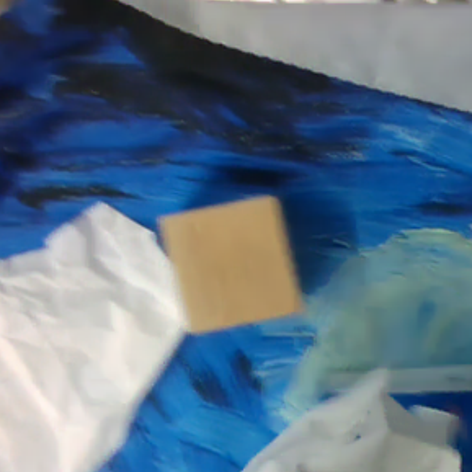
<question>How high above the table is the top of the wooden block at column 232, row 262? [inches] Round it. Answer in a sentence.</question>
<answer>Its top is 2 in up.</answer>
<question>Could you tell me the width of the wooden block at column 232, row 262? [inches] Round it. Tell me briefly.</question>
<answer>Around 2 in across.</answer>
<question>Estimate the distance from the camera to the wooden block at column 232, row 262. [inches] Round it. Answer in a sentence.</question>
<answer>That's 14 in.</answer>
